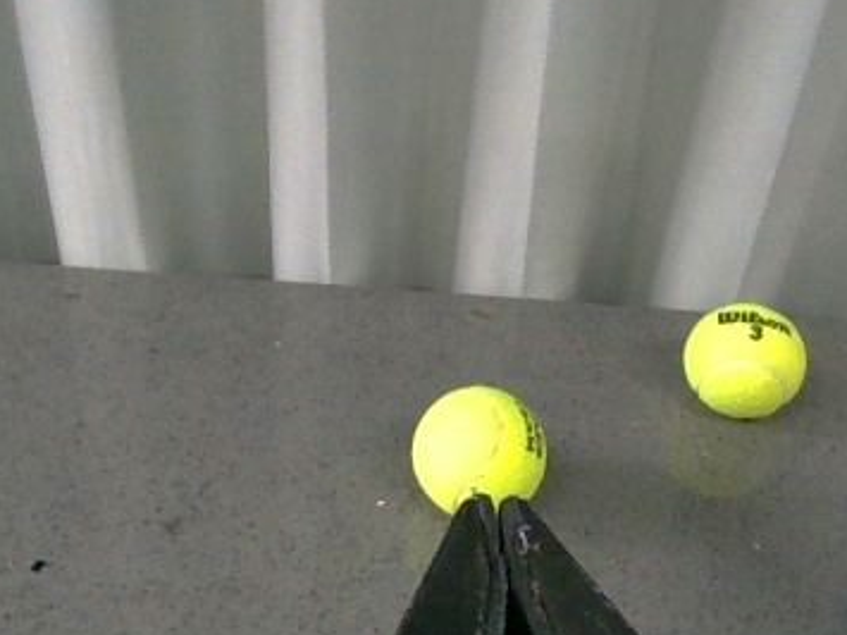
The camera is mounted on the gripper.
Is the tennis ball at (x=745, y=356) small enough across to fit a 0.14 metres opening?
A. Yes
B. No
A
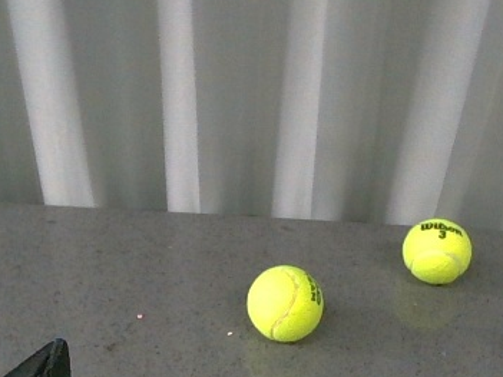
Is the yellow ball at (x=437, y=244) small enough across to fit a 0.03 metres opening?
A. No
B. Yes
A
